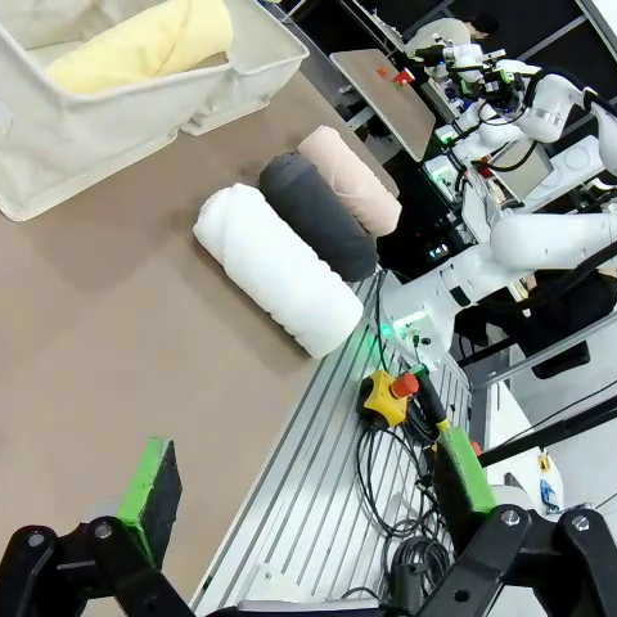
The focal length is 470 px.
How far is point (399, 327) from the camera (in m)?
0.997
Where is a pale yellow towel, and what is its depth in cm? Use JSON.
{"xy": [170, 37], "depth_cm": 40.1}
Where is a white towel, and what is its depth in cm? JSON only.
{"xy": [259, 251], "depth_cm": 47.3}
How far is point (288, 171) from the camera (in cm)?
60.1
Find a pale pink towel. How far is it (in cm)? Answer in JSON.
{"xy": [373, 206], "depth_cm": 77.3}
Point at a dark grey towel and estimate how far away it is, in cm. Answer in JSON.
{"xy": [293, 187], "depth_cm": 60.1}
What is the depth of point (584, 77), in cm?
309.2
